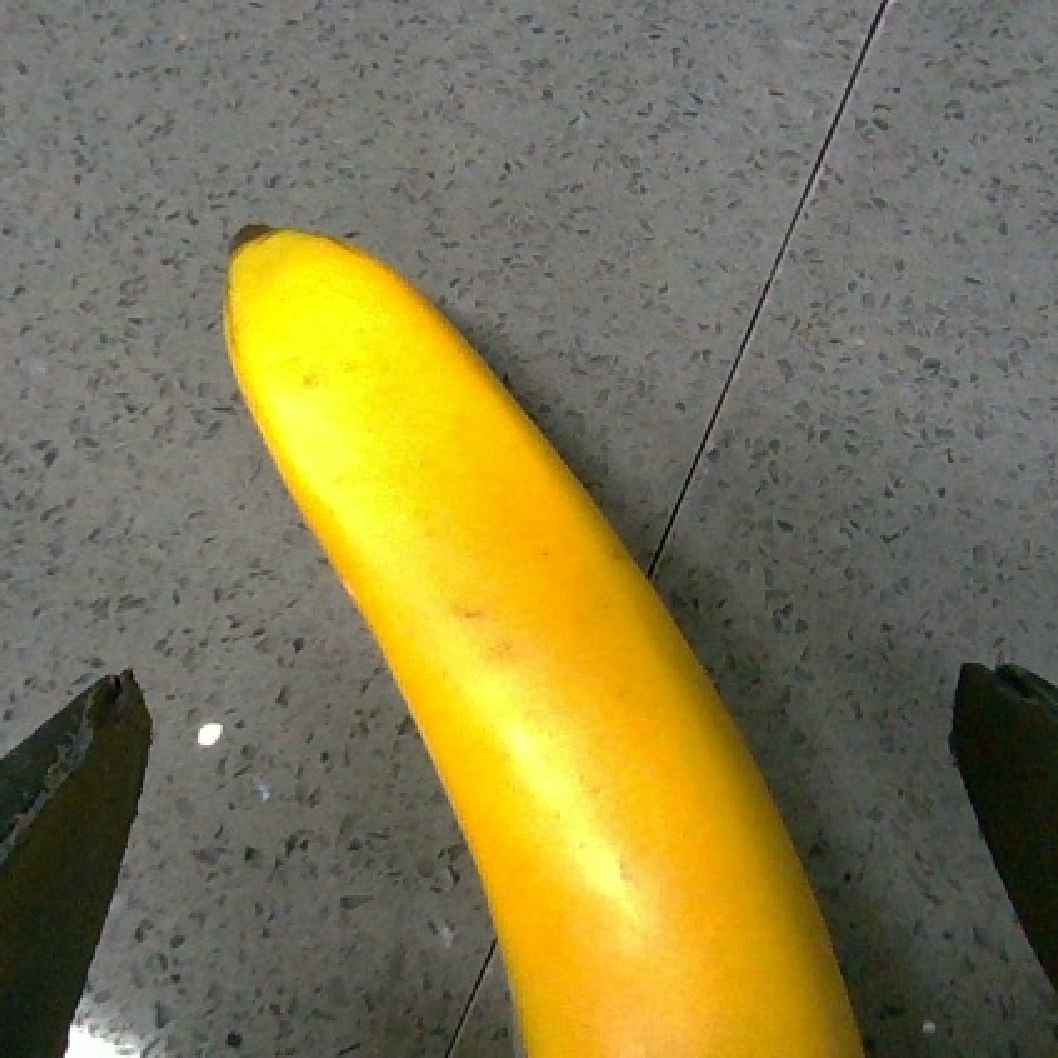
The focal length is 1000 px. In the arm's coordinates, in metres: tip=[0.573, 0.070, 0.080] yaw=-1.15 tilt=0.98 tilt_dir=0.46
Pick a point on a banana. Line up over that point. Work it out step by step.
Banana: at (654, 909)
Going straight down, the gripper lands at: (510, 723)
Offset right in the image ≈ 0.014 m
Offset up in the image ≈ -0.020 m
Image right, in the arm's axes = (cos(yaw), sin(yaw)) = (cos(-1.15), sin(-1.15)) = (0.408, -0.913)
Image up, in the arm's axes = (-sin(yaw), cos(yaw)) = (0.913, 0.408)
Move = offset right * image right + offset up * image up = 0.014 * (0.408, -0.913) + (-0.020) * (0.913, 0.408) = (-0.013, -0.021) m
New position = tip + move = (0.573, 0.070) + (-0.013, -0.021) = (0.560, 0.049) m
Distance to move = sqrt((-0.013)^2 + (-0.021)^2) = 0.025 m
Already lined up (within 0.02 m)? 0.025 >= 0.02, so no
